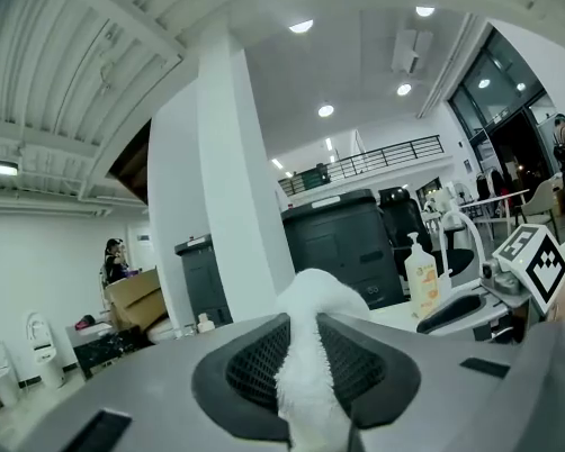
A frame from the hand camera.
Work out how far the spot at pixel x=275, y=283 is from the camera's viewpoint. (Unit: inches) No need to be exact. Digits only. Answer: 22
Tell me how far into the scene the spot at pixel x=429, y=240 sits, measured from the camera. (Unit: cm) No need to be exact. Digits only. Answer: 125
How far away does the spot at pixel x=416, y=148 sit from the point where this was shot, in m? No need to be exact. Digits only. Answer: 4.85
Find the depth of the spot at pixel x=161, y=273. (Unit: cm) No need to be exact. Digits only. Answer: 110
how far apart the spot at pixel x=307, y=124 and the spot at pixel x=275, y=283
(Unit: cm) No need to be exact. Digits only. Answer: 628
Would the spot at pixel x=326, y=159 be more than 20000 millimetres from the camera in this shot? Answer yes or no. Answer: No
